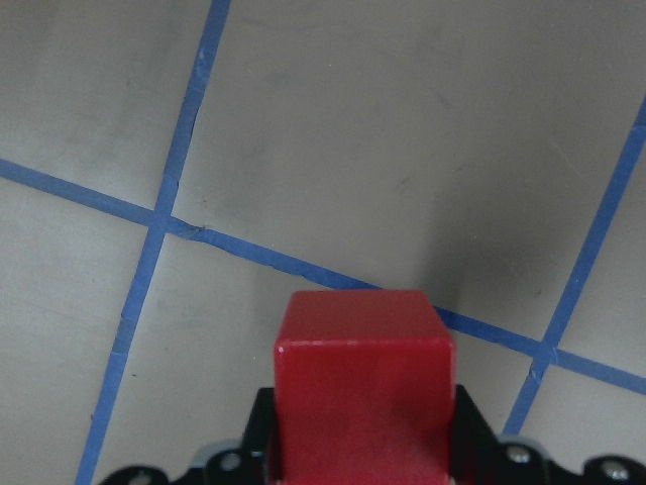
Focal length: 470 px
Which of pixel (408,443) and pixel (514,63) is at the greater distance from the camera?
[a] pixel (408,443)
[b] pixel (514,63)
b
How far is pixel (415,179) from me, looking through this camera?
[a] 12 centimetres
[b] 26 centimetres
b
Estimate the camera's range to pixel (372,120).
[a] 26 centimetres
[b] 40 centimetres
a
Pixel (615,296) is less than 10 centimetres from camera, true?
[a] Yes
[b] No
b
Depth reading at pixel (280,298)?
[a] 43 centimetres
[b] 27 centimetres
b
